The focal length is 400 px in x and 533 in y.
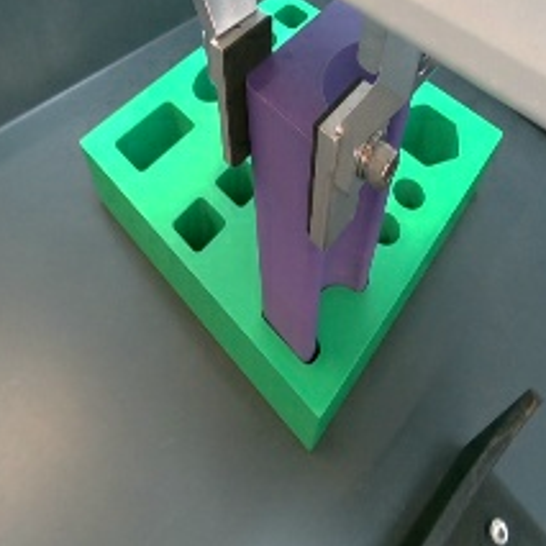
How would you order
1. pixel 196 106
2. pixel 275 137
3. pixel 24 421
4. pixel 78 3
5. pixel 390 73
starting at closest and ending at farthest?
1. pixel 390 73
2. pixel 275 137
3. pixel 24 421
4. pixel 196 106
5. pixel 78 3

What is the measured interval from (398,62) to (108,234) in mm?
272

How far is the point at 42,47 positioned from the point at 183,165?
19.6 centimetres

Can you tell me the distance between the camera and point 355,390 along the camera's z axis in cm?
27.0

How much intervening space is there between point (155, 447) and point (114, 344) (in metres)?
0.06

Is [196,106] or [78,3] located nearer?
[196,106]

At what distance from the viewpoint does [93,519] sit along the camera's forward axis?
23.1cm

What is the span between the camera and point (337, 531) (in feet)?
0.77

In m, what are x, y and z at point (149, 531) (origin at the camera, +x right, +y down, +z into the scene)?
(-0.071, 0.112, 0.230)

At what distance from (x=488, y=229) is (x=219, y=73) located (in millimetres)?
283

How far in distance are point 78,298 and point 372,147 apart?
253 mm

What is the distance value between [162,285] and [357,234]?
0.16 metres

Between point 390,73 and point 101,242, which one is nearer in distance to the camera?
point 390,73

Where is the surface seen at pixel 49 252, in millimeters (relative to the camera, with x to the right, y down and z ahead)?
(-175, -12, 308)

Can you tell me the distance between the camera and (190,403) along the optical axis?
262 millimetres

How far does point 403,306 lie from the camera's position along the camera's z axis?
0.976 feet

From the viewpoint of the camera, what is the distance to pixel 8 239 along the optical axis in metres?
0.31

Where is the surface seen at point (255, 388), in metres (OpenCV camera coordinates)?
(-0.012, 0.058, 0.268)

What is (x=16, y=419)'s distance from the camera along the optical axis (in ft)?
0.83

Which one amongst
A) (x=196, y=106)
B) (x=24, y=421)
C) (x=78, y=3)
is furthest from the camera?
(x=78, y=3)

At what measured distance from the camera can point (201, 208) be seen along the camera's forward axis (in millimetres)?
276

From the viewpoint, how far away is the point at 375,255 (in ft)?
0.84

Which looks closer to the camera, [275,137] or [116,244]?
[275,137]
